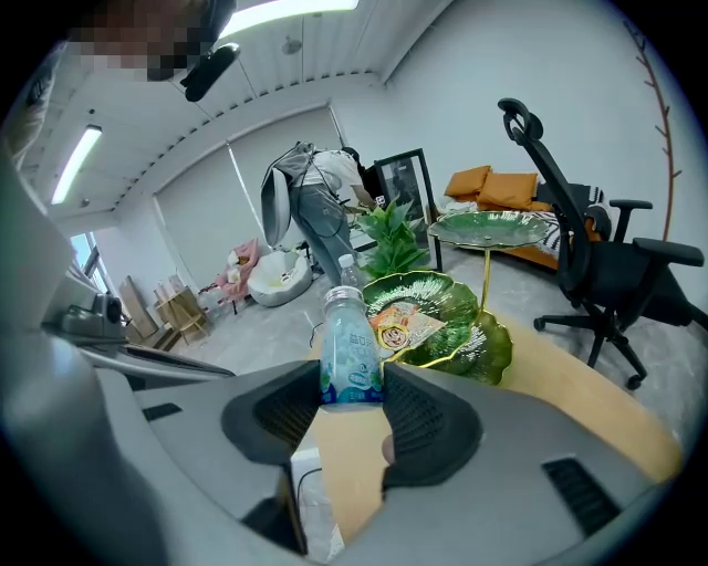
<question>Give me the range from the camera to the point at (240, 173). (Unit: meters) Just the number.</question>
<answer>2.14</answer>
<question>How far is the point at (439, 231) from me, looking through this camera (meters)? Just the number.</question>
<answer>0.23</answer>
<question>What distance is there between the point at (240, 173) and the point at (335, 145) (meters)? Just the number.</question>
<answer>1.62</answer>
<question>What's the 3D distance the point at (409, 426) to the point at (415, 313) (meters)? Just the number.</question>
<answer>0.15</answer>
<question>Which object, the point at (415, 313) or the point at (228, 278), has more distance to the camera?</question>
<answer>point at (228, 278)</answer>
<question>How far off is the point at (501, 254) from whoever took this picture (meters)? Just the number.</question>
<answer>1.30</answer>
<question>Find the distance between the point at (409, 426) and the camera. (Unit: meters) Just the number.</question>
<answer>0.07</answer>
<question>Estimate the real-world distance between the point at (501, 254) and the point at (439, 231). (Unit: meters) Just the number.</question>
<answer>1.72</answer>
